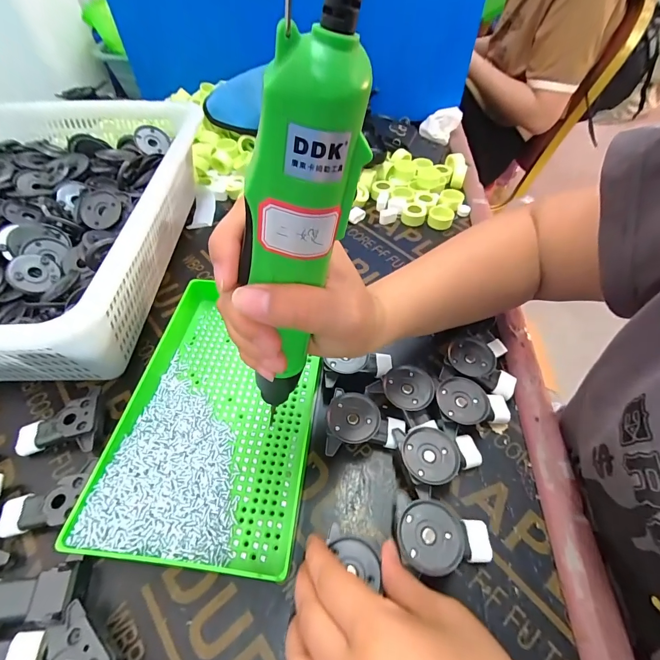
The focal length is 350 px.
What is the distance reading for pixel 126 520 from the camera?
234 millimetres

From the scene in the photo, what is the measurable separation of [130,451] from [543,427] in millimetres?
332

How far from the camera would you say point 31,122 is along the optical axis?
46.6 centimetres

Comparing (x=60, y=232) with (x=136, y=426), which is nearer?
(x=136, y=426)

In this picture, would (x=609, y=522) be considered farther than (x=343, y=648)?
Yes

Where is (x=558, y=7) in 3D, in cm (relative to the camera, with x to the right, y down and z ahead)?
(50.1, -70.7, 77.3)

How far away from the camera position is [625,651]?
0.212 meters

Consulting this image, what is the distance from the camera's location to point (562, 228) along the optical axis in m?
0.285

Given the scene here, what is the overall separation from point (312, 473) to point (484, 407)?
0.152 meters

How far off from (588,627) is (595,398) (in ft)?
0.469

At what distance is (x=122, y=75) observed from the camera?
0.699 metres

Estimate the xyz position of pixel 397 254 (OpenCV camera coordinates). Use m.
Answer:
(0.087, -0.097, 0.453)

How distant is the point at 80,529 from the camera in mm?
228

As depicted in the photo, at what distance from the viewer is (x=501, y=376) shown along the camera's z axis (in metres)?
0.326

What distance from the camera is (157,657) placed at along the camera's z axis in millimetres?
218

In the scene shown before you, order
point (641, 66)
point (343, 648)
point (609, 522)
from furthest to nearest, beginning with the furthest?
point (641, 66), point (609, 522), point (343, 648)

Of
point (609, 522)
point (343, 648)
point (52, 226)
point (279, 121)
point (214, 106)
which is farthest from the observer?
point (214, 106)

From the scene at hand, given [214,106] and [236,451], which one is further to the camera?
[214,106]

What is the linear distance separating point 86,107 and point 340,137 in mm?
514

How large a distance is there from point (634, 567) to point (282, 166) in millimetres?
297

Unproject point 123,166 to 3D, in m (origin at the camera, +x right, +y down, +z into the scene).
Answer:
(-0.248, -0.197, 0.424)

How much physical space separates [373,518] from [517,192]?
112.6cm

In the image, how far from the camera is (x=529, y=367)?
0.337 meters
